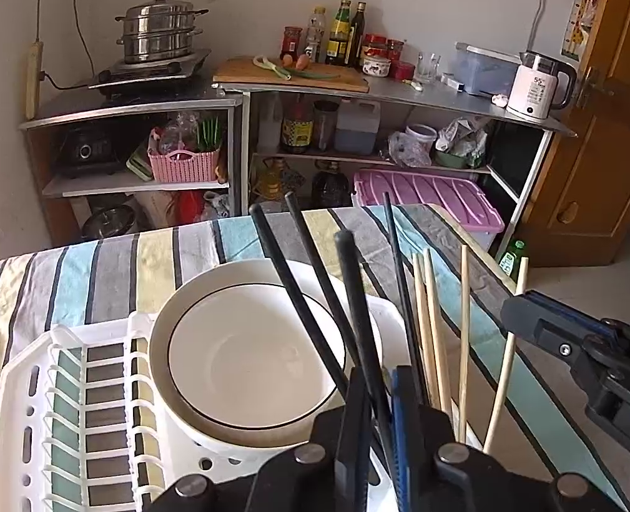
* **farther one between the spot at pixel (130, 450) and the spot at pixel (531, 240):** the spot at pixel (531, 240)
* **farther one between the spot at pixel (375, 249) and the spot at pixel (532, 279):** the spot at pixel (532, 279)
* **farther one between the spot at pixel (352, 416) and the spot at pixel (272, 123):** the spot at pixel (272, 123)
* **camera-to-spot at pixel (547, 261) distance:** 1.5 m
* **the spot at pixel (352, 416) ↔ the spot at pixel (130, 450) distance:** 0.2 m
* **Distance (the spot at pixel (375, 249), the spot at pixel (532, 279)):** 1.4 m
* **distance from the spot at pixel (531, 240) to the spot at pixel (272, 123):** 1.1 m
